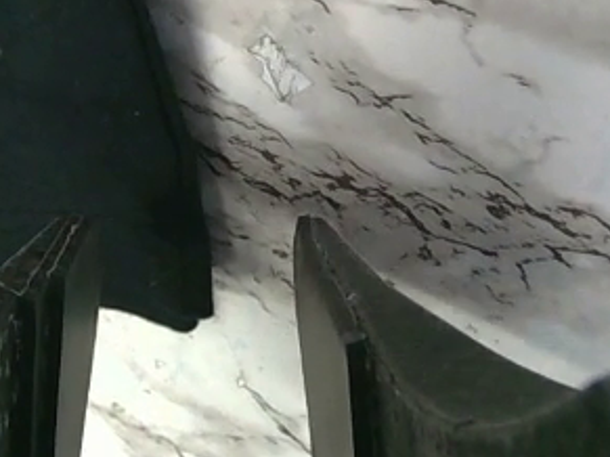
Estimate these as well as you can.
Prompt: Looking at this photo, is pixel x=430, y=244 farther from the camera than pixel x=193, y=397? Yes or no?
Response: No

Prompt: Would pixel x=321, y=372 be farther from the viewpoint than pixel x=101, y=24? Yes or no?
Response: No

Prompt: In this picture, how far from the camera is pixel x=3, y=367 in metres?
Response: 0.086 meters

